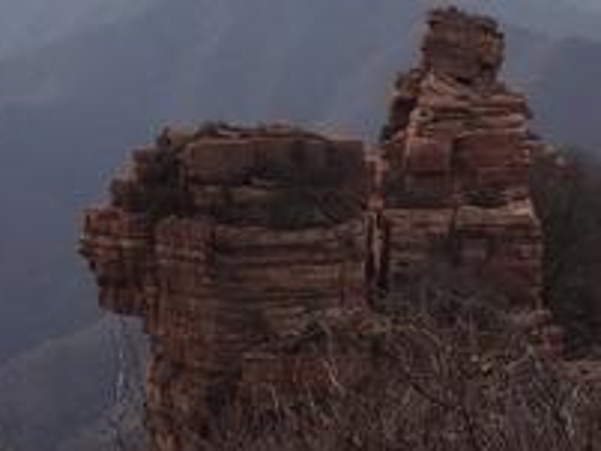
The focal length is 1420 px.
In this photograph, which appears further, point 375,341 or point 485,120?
point 485,120

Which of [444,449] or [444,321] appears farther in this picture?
[444,321]

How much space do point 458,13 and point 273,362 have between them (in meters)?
8.24

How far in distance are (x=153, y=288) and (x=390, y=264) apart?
11.4 feet

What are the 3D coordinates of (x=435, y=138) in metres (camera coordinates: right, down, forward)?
(2.04, -1.31, 21.38)

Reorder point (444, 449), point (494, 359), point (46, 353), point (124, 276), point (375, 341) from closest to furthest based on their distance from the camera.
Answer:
point (444, 449), point (494, 359), point (375, 341), point (124, 276), point (46, 353)

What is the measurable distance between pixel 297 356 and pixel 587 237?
8665 millimetres

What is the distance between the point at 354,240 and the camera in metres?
18.5

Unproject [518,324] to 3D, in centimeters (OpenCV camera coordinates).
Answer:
(290, 131, 1884)

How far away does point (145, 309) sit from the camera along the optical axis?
19.8 meters

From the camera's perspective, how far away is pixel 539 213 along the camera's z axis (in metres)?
24.6

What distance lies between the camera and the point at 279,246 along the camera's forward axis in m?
18.1

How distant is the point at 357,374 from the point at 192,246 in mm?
3396

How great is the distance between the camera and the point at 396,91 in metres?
24.3

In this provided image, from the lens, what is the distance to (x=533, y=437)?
9.88 m

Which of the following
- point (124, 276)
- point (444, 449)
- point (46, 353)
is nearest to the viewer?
point (444, 449)

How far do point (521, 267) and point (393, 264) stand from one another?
1.86m

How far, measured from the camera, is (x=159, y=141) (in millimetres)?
20513

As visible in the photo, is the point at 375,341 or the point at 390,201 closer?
the point at 375,341

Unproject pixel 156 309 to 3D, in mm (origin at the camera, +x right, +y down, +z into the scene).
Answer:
(-1900, 1106, 19453)

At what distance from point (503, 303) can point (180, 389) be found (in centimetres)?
459

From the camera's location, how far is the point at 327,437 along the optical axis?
10845mm

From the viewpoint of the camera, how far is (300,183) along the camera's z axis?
18929 mm
